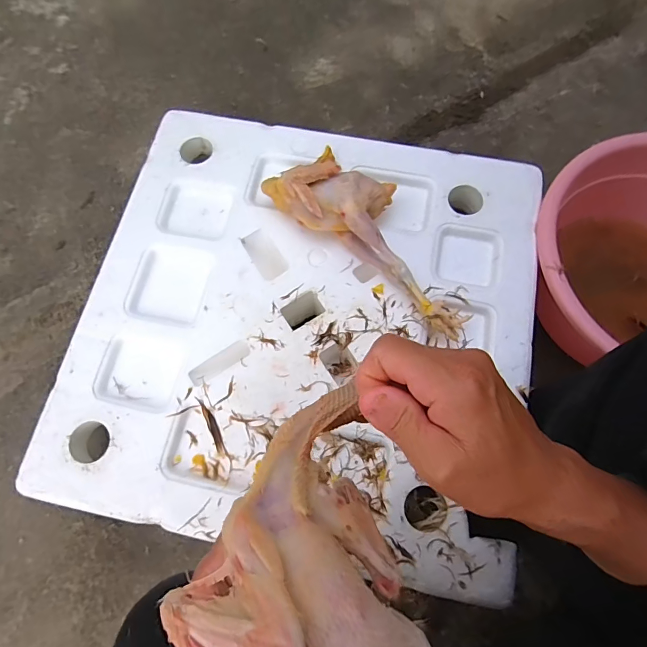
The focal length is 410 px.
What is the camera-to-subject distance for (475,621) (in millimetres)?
586

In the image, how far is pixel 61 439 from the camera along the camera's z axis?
0.521 metres

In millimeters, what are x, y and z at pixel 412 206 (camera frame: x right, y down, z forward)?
(138, -181, 640)

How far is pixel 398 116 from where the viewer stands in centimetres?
88.9

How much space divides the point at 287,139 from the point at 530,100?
1.956ft

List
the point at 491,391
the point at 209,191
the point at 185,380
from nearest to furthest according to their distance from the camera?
1. the point at 491,391
2. the point at 185,380
3. the point at 209,191

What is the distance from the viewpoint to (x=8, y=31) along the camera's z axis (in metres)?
0.964

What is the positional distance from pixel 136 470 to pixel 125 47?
0.944 metres

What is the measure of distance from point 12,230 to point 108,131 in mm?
279

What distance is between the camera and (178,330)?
0.575 metres

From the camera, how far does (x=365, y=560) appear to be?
0.712 feet

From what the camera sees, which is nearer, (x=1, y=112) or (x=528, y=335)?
(x=528, y=335)

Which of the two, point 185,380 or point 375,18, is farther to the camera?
point 375,18

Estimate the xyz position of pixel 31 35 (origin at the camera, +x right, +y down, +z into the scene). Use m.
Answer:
(-0.664, -0.652, 0.959)

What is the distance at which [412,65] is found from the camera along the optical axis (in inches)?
36.74

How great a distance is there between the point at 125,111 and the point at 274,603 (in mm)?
998

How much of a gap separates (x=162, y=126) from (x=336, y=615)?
0.736 metres

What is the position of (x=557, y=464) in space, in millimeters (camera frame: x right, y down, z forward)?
(114, 69, 194)

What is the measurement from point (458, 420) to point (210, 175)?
0.600 metres

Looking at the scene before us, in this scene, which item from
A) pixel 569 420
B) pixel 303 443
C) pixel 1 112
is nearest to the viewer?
pixel 303 443

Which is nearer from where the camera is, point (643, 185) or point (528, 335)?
point (528, 335)

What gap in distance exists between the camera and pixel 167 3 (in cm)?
99.7

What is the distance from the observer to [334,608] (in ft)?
0.564
